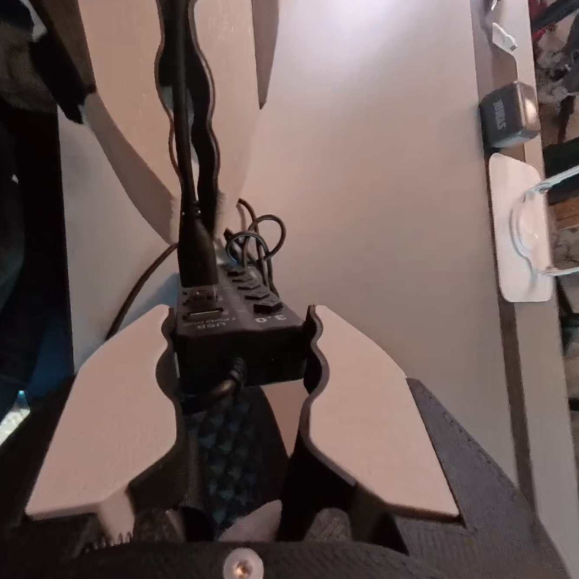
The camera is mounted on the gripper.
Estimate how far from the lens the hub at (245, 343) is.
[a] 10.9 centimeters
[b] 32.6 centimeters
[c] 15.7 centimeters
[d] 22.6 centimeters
[a] 10.9 centimeters
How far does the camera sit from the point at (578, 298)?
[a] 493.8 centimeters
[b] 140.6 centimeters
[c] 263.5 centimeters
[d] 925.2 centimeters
[c] 263.5 centimeters
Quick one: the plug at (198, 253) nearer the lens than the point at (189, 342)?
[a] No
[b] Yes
[a] No
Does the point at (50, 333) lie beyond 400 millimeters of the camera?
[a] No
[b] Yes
[a] No
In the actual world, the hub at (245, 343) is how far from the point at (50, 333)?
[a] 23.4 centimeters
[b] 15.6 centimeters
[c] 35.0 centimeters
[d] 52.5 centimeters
[a] 23.4 centimeters
